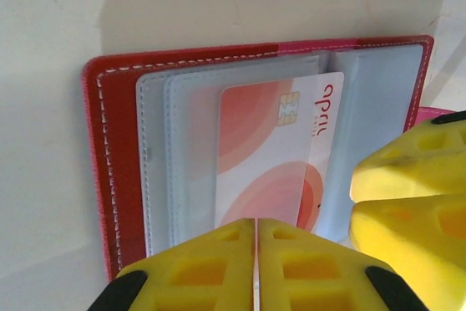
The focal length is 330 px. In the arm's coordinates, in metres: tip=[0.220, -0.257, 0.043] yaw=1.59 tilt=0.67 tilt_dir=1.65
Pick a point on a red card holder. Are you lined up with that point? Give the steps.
Red card holder: pixel (110, 75)
Spot straight below the gripper: (226, 207)
Gap right in the picture ~ -0.025 m
Gap up in the picture ~ 0.047 m
Picture right, in the arm's axes = (cos(yaw), sin(yaw)) = (cos(1.59), sin(1.59)) = (-0.019, 1.000)
Picture up, in the arm's axes = (-sin(yaw), cos(yaw)) = (-1.000, -0.019)
Move = gap right * picture right + gap up * picture up = -0.025 * (-0.019, 1.000) + 0.047 * (-1.000, -0.019) = (-0.047, -0.026) m
New position = tip + move = (0.220, -0.257) + (-0.047, -0.026) = (0.173, -0.283) m
Length of the move = sqrt((-0.047)**2 + (-0.026)**2) = 0.054 m
Lined up (within 0.02 m)? 0.054 >= 0.02, so no
